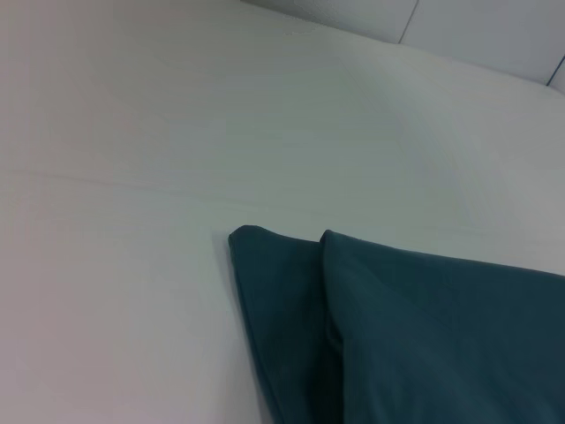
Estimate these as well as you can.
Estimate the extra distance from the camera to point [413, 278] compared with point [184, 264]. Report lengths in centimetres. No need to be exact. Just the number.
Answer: 6
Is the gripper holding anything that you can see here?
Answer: No, nothing visible
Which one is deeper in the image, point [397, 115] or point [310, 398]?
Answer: point [397, 115]
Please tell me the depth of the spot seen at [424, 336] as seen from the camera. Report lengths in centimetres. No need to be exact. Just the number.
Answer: 31
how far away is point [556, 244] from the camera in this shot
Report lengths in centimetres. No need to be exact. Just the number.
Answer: 49
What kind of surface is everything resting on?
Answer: A plain, pale, smooth surface
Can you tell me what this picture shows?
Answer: A dark teal piece of fabric with a fold in it lies on a plain, pale surface, reaching past the lower right of the view.
